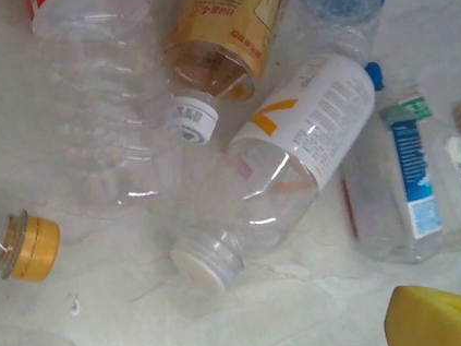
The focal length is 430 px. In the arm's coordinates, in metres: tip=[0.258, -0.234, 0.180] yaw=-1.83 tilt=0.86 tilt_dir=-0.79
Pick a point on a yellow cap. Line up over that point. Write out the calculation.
Yellow cap: at (35, 249)
Where the gripper would land: (34, 284)
Offset right in the image: about -0.003 m
Offset up in the image: about 0.016 m
Image right, in the arm's axes = (cos(yaw), sin(yaw)) = (cos(-1.83), sin(-1.83)) = (-0.256, -0.967)
Image up, in the arm's axes = (-sin(yaw), cos(yaw)) = (0.967, -0.256)
Move = offset right * image right + offset up * image up = -0.003 * (-0.256, -0.967) + 0.016 * (0.967, -0.256) = (0.016, -0.001) m
Target = tip + move = (0.258, -0.234) + (0.016, -0.001) = (0.274, -0.235) m
Length of the move = sqrt(0.016^2 + (-0.001)^2) = 0.016 m
Lined up before the move (within 0.02 m)? 0.016 < 0.02, so yes
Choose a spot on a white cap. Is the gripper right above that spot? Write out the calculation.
White cap: at (205, 263)
Where the gripper would land: (34, 284)
Offset right in the image: about 0.087 m
Offset up in the image: about 0.010 m
Image right, in the arm's axes = (cos(yaw), sin(yaw)) = (cos(-1.83), sin(-1.83)) = (-0.256, -0.967)
Image up, in the arm's axes = (-sin(yaw), cos(yaw)) = (0.967, -0.256)
Move = offset right * image right + offset up * image up = 0.087 * (-0.256, -0.967) + 0.010 * (0.967, -0.256) = (-0.013, -0.087) m
Target = tip + move = (0.258, -0.234) + (-0.013, -0.087) = (0.245, -0.321) m
Length of the move = sqrt((-0.013)^2 + (-0.087)^2) = 0.088 m
Lined up (within 0.02 m)? 0.088 >= 0.02, so no
